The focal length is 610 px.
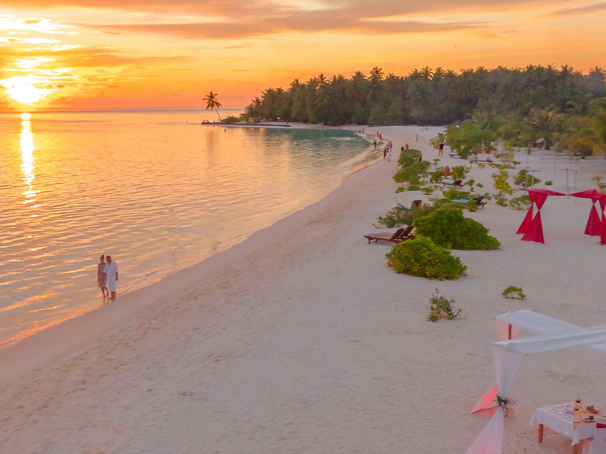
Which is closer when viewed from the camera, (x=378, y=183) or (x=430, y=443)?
(x=430, y=443)

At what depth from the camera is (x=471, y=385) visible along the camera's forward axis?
10738 mm

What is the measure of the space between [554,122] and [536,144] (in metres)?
8.15

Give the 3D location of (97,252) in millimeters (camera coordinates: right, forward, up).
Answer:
(-7979, 22662, -1009)

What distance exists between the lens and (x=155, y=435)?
889 cm

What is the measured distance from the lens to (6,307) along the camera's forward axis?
16108 mm

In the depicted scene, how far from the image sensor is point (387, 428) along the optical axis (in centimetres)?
922

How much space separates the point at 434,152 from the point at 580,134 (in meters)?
22.4

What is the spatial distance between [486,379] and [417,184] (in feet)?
93.1

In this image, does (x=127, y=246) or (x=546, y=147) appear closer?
(x=127, y=246)

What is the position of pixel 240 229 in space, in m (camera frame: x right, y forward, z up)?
(-3.02, 28.50, -0.14)

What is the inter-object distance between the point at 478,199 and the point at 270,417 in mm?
23228

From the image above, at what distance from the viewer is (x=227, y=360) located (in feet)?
38.8

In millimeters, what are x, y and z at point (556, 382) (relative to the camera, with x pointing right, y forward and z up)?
(4214, 11055, -2643)

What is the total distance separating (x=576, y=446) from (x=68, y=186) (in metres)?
41.8

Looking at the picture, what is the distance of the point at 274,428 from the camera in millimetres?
9139

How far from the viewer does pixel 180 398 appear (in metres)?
10.2

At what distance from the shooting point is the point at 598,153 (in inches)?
2087

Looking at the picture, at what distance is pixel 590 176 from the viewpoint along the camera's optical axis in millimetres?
47011

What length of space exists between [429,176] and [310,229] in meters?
18.4

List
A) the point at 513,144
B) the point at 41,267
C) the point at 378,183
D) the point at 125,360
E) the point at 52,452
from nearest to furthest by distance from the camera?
the point at 52,452 < the point at 125,360 < the point at 41,267 < the point at 378,183 < the point at 513,144

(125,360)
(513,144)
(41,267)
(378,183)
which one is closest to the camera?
(125,360)

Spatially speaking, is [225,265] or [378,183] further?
[378,183]
